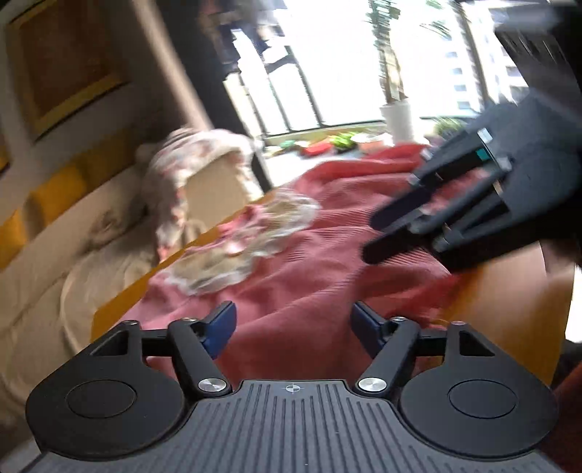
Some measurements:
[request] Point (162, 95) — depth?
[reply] It's about 110.0 centimetres away.
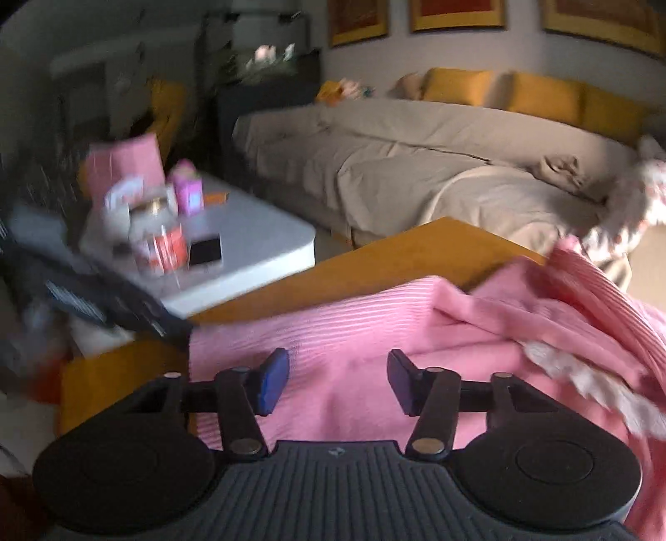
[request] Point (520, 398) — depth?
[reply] It's about 7.3 centimetres away.
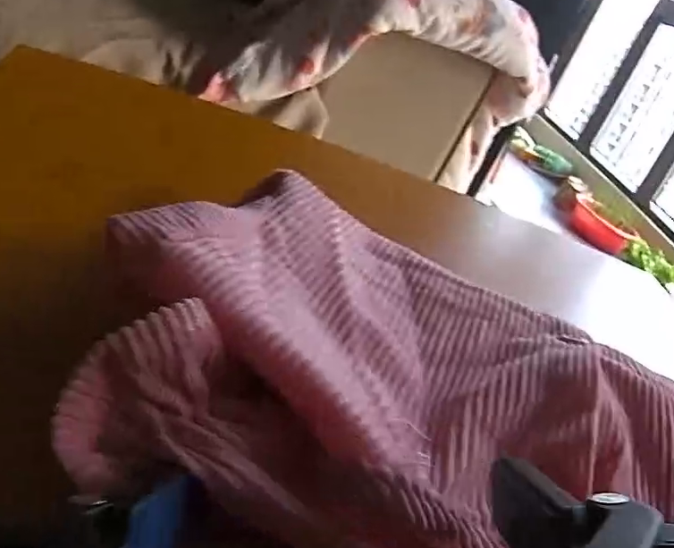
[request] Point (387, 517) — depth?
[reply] It's about 13.7 centimetres away.
